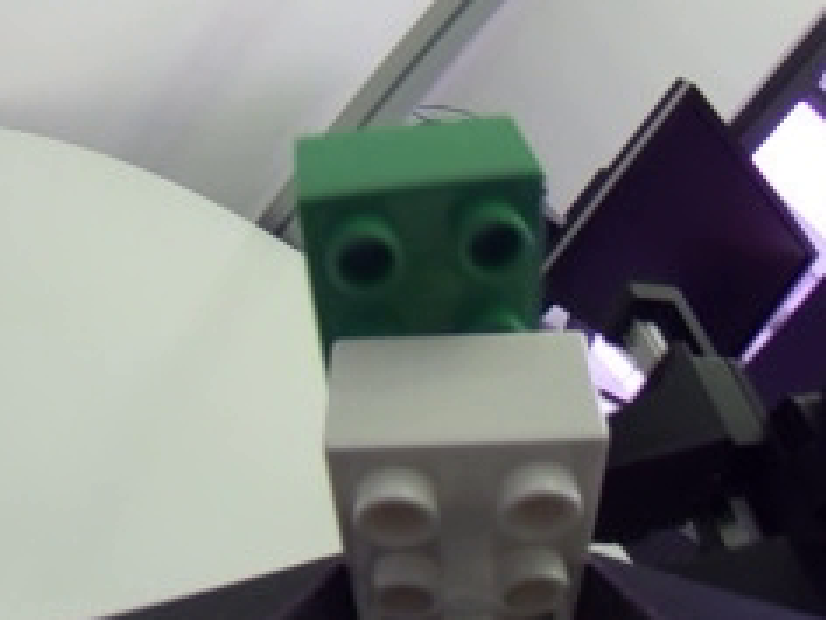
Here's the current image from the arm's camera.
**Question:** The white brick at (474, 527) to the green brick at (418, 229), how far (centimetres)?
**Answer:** Around 3.6 centimetres, point to point.

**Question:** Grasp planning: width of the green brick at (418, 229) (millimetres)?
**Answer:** Close to 29 millimetres.

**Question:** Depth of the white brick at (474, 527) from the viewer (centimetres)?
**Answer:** The white brick at (474, 527) sits about 9.5 centimetres away.

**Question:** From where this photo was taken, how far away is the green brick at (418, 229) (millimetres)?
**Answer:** 92 millimetres or so.

